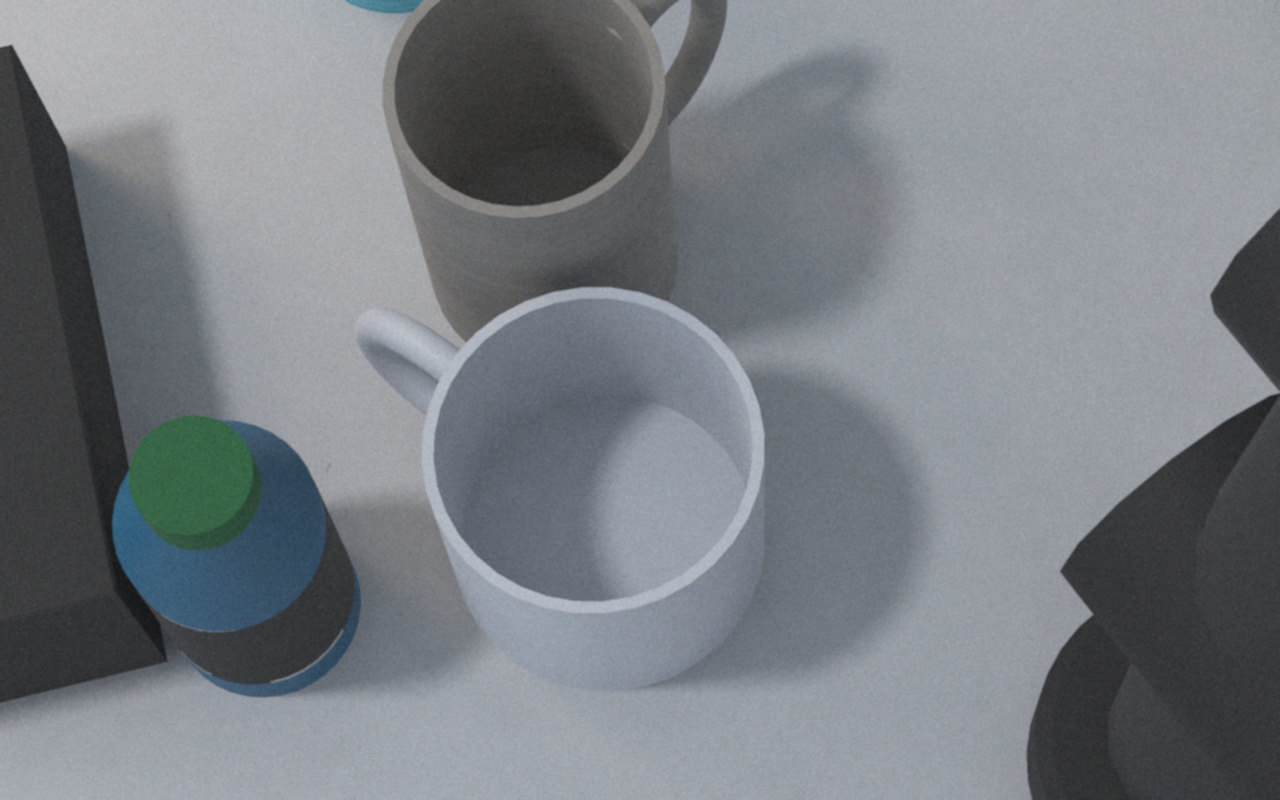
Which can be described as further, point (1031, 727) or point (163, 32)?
point (163, 32)

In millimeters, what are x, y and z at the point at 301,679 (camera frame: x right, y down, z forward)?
(-91, 75, 827)

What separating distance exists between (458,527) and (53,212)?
0.454ft

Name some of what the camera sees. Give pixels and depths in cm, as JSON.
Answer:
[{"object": "mug", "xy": [588, 479], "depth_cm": 84.7}]

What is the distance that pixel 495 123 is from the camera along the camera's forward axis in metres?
0.855

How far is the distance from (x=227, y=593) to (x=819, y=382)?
0.630ft

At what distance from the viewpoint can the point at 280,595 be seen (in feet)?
2.491

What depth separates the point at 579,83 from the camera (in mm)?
835

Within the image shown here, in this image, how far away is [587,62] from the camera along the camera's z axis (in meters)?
0.820

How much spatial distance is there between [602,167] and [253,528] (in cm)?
18.5

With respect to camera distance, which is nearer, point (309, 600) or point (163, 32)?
point (309, 600)

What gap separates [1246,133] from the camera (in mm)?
877

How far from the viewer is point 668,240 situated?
0.833 metres

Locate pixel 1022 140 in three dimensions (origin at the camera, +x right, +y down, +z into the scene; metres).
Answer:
(0.110, -0.075, 0.879)

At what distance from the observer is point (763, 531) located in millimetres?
819

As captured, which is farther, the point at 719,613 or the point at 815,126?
the point at 815,126

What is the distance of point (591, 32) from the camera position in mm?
800

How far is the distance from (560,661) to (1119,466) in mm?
166
